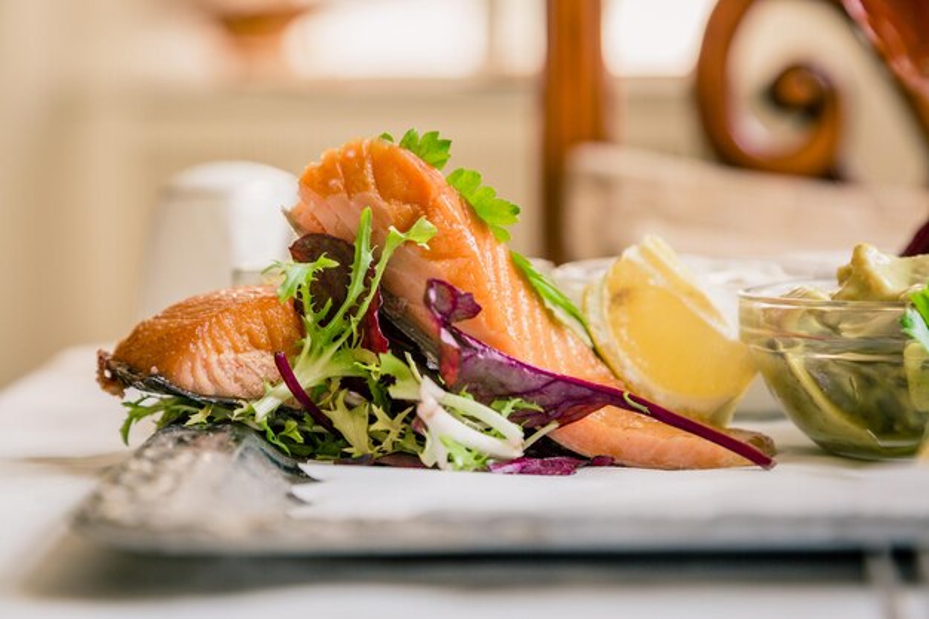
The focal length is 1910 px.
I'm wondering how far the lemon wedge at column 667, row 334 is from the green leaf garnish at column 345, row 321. 96 mm.
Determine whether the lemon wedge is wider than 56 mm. Nope.
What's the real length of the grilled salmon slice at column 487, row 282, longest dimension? 138 mm.
